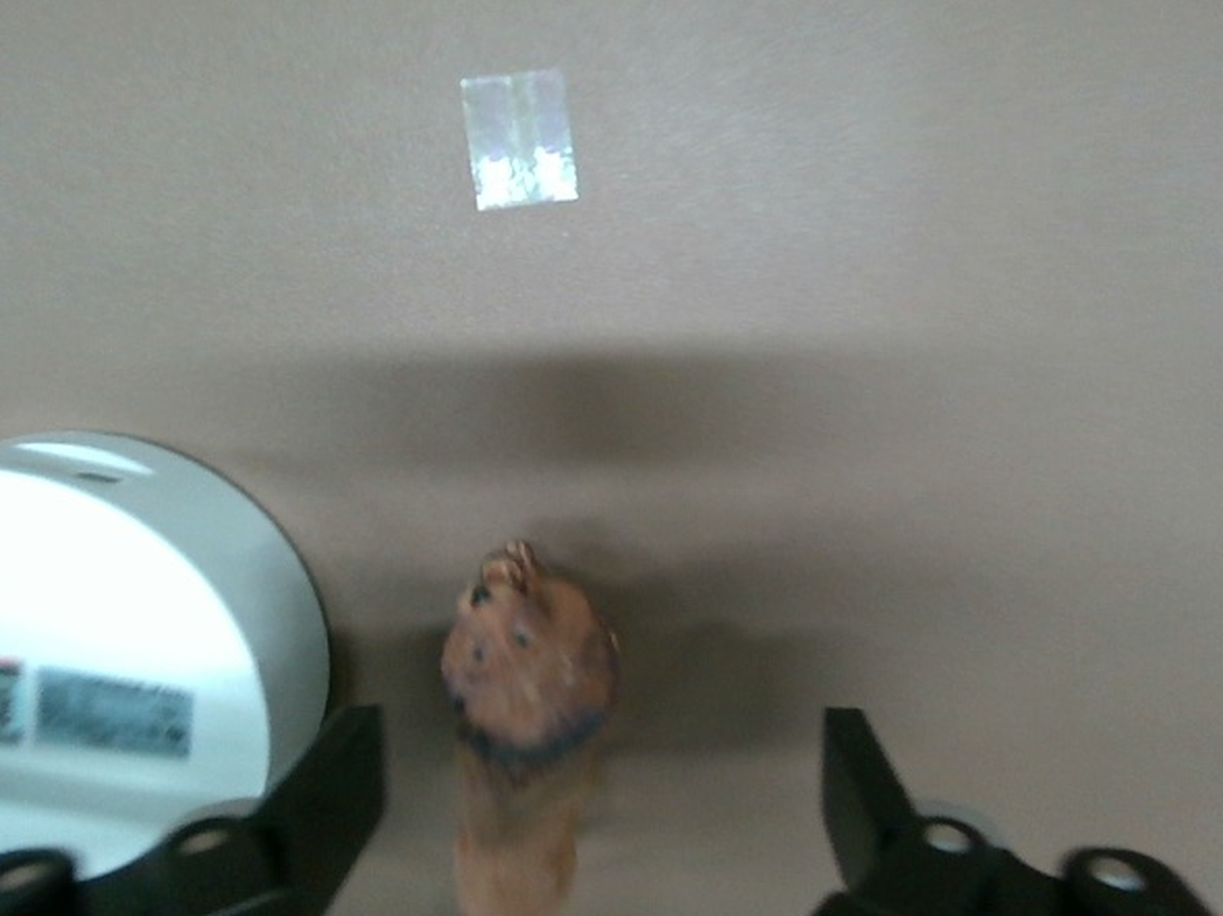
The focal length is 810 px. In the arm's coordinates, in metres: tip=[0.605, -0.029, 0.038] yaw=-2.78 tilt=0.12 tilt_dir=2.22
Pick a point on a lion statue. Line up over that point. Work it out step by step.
Lion statue: pixel (527, 678)
Going straight down, the gripper lands at: (604, 731)
Offset right in the image ≈ -0.012 m
Offset up in the image ≈ 0.026 m
Image right, in the arm's axes = (cos(yaw), sin(yaw)) = (cos(-2.78), sin(-2.78)) = (-0.935, -0.354)
Image up, in the arm's axes = (-sin(yaw), cos(yaw)) = (0.354, -0.935)
Move = offset right * image right + offset up * image up = -0.012 * (-0.935, -0.354) + 0.026 * (0.354, -0.935) = (0.020, -0.020) m
Goal = tip + move = (0.605, -0.029) + (0.020, -0.020) = (0.625, -0.049) m
Distance to move = sqrt(0.020^2 + (-0.020)^2) = 0.028 m
Lined up before the move (within 0.02 m)? 0.028 >= 0.02, so no
